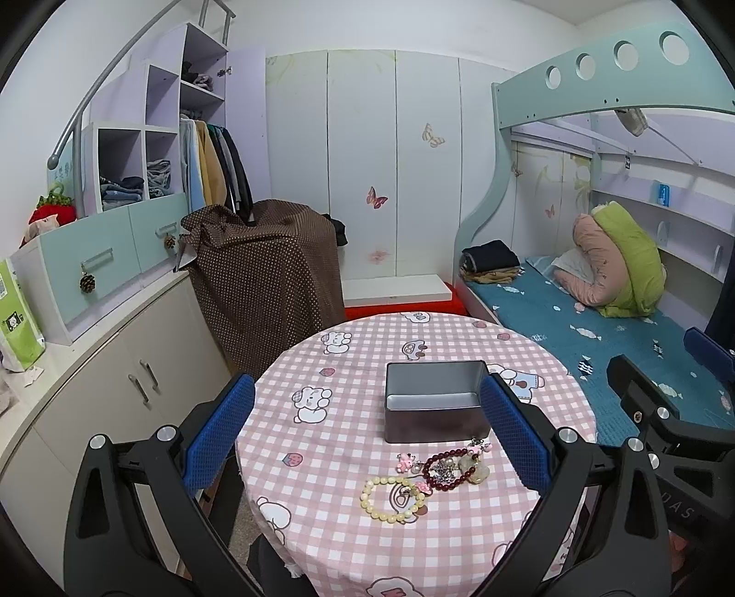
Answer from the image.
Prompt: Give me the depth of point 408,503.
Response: 9.8 in

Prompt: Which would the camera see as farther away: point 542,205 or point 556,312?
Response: point 542,205

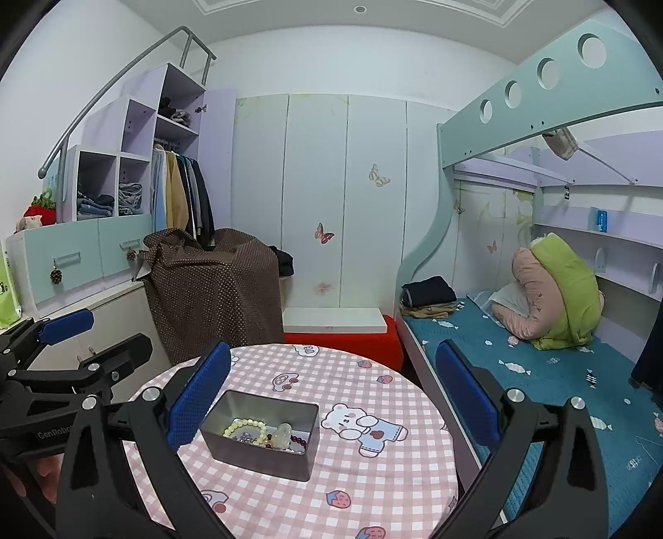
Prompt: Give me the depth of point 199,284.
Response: 35.6 in

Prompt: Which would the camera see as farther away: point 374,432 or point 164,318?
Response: point 164,318

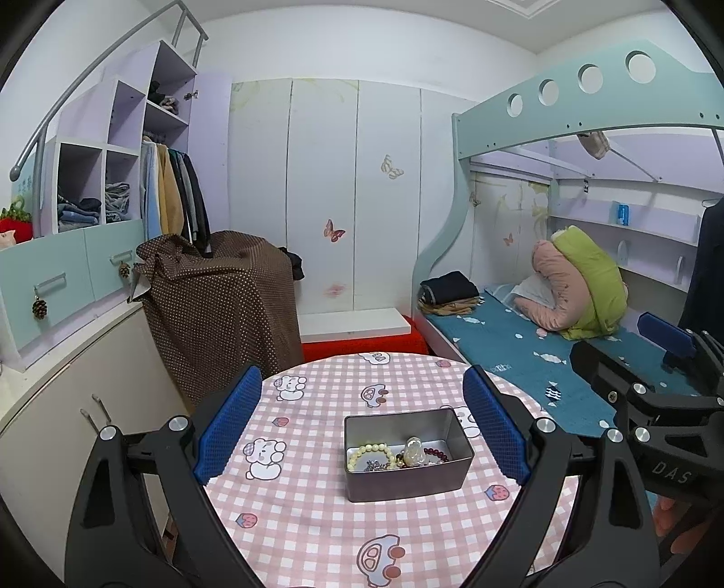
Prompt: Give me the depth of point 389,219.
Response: 63.0 in

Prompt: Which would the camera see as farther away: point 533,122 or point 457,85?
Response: point 457,85

